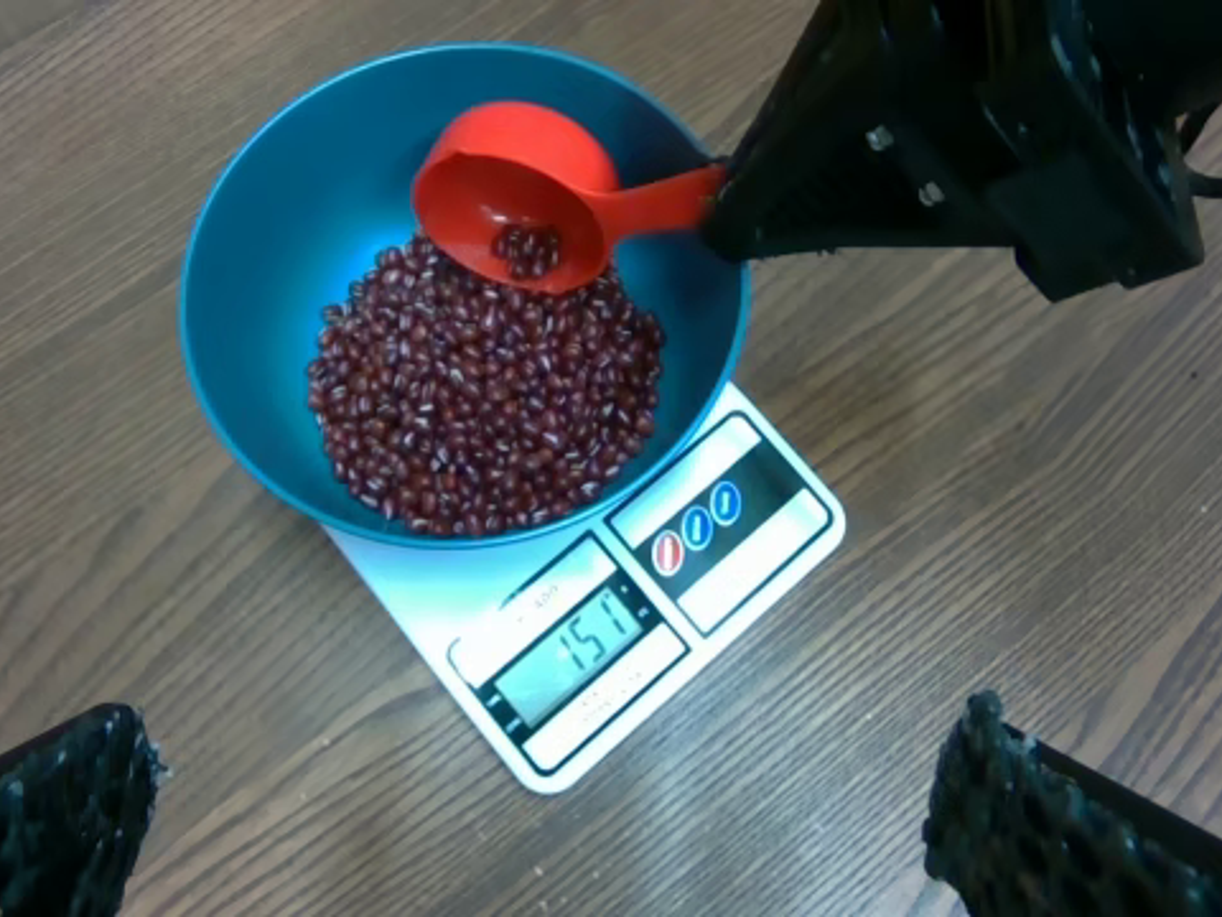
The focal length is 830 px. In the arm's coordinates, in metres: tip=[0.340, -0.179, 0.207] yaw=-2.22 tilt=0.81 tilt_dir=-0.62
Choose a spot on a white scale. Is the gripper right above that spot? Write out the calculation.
White scale: at (566, 622)
Going straight down, the gripper lands at: (568, 762)
Error right in the picture ≈ -0.001 m
Error up in the picture ≈ 0.047 m
Picture right, in the arm's axes = (cos(yaw), sin(yaw)) = (cos(-2.22), sin(-2.22)) = (-0.605, -0.797)
Picture up, in the arm's axes = (-sin(yaw), cos(yaw)) = (0.797, -0.605)
Move = error right · picture right + error up · picture up = -0.001 · (-0.605, -0.797) + 0.047 · (0.797, -0.605) = (0.038, -0.028) m
New position = tip + move = (0.340, -0.179) + (0.038, -0.028) = (0.378, -0.207) m
Distance to move = √(0.038² + (-0.028)²) = 0.047 m
Lined up (within 0.02 m)? 0.047 ≥ 0.02, so no
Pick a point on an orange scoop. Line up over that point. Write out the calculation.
Orange scoop: at (515, 169)
Going straight down, the gripper lands at: (568, 762)
Error right in the picture ≈ -0.015 m
Error up in the picture ≈ 0.162 m
Picture right, in the arm's axes = (cos(yaw), sin(yaw)) = (cos(-2.22), sin(-2.22)) = (-0.605, -0.797)
Picture up, in the arm's axes = (-sin(yaw), cos(yaw)) = (0.797, -0.605)
Move = error right · picture right + error up · picture up = -0.015 · (-0.605, -0.797) + 0.162 · (0.797, -0.605) = (0.138, -0.086) m
New position = tip + move = (0.340, -0.179) + (0.138, -0.086) = (0.478, -0.265) m
Distance to move = √(0.138² + (-0.086)²) = 0.163 m
Lined up before moving (within 0.02 m)? 0.163 ≥ 0.02, so no
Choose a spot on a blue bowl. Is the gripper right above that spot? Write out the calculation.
Blue bowl: at (306, 207)
Going straight down, the gripper lands at: (568, 762)
Error right in the picture ≈ -0.089 m
Error up in the picture ≈ 0.176 m
Picture right, in the arm's axes = (cos(yaw), sin(yaw)) = (cos(-2.22), sin(-2.22)) = (-0.605, -0.797)
Picture up, in the arm's axes = (-sin(yaw), cos(yaw)) = (0.797, -0.605)
Move = error right · picture right + error up · picture up = -0.089 · (-0.605, -0.797) + 0.176 · (0.797, -0.605) = (0.194, -0.036) m
New position = tip + move = (0.340, -0.179) + (0.194, -0.036) = (0.534, -0.215) m
Distance to move = √(0.194² + (-0.036)²) = 0.197 m
Lined up (within 0.02 m)? 0.197 ≥ 0.02, so no
